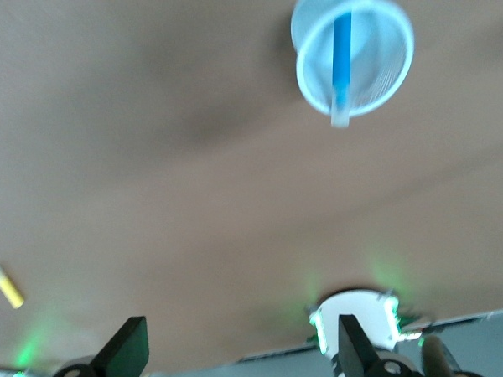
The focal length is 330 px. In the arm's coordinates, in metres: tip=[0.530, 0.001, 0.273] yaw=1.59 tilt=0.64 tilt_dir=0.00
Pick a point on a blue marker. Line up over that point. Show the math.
Blue marker: at (343, 23)
Spot straight below the gripper: (255, 87)
Gap right in the picture ≈ 0.080 m
Gap up in the picture ≈ 0.078 m
Picture right, in the arm's axes = (cos(yaw), sin(yaw)) = (cos(1.59), sin(1.59)) = (-0.019, 1.000)
Picture up, in the arm's axes = (-sin(yaw), cos(yaw)) = (-1.000, -0.019)
Move = gap right * picture right + gap up * picture up = 0.080 * (-0.019, 1.000) + 0.078 * (-1.000, -0.019) = (-0.080, 0.079) m
Target = tip + move = (0.530, 0.001) + (-0.080, 0.079) = (0.450, 0.080) m
Distance to move = sqrt((-0.080)^2 + 0.079^2) = 0.112 m
Lined up to begin with (within 0.02 m)? 0.112 >= 0.02, so no
